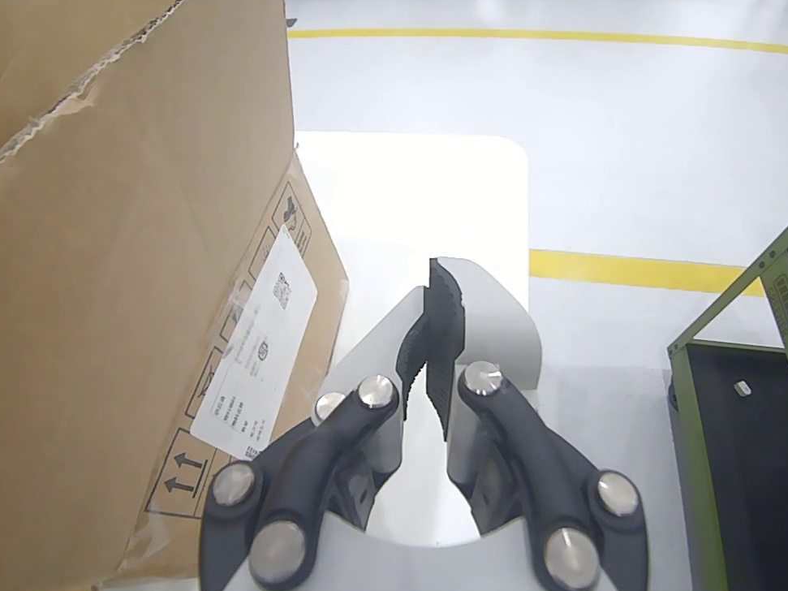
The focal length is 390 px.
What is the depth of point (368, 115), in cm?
160.8
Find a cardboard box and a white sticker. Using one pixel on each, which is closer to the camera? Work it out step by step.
Cardboard box: at (132, 179), depth ≈ 10.2 cm
White sticker: at (240, 406), depth ≈ 21.4 cm
Comparison: 10.2 < 21.4
Answer: cardboard box
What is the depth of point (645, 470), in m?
0.824
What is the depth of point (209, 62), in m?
0.124
